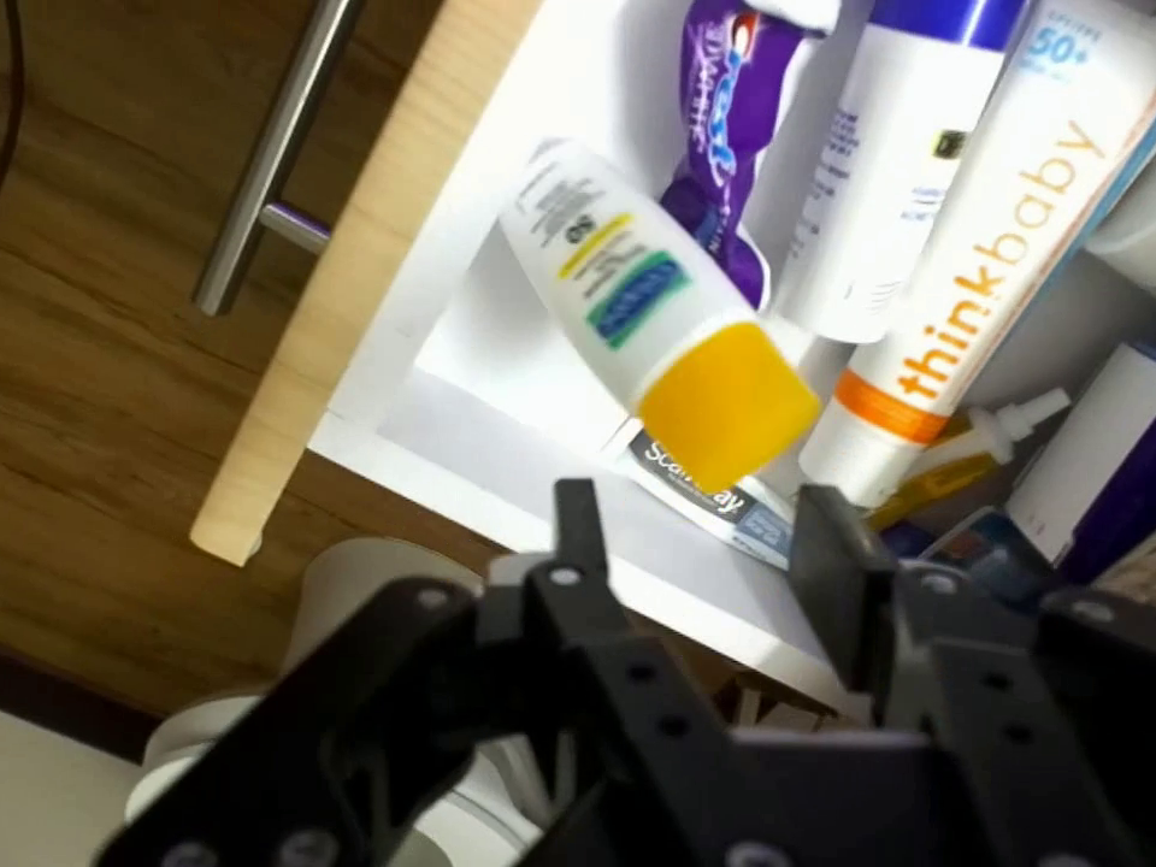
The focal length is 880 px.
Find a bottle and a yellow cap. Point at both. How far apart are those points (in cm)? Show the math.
Bottle: pixel (647, 305), depth ≈ 22.6 cm
Yellow cap: pixel (726, 411), depth ≈ 22.1 cm
Gap across the image ≈ 3.3 cm
Depth gap = 22.6 - 22.1 = 0.5 cm
Straight-line distance = √(gap across the image² + depth gap²) = √(3.3² + 0.5²) = 3.3 cm
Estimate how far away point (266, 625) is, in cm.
144.6
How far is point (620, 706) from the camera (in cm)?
9.0
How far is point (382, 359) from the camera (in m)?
0.265
